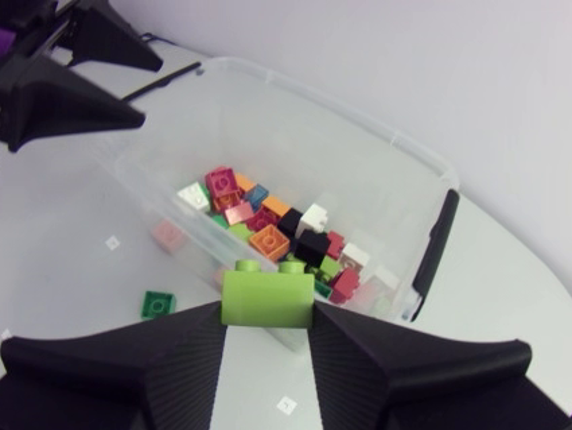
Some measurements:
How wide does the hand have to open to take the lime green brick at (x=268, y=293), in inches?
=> 0.7 inches
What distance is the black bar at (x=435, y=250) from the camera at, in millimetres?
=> 173 millimetres
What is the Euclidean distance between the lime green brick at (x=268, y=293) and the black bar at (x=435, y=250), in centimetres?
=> 12.6 centimetres
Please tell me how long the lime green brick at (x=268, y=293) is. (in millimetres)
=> 31 millimetres
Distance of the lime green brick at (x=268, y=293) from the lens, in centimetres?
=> 10.2 centimetres
